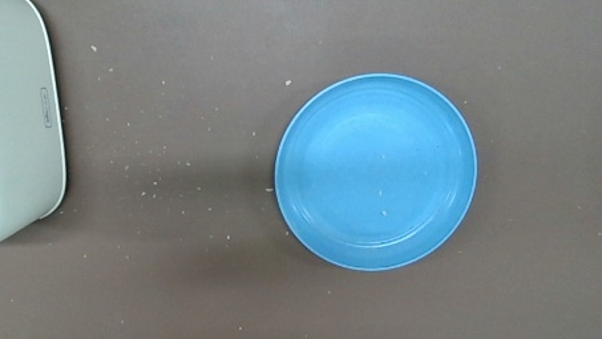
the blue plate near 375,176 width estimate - 19.8 centimeters.
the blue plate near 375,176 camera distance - 52.5 centimeters.
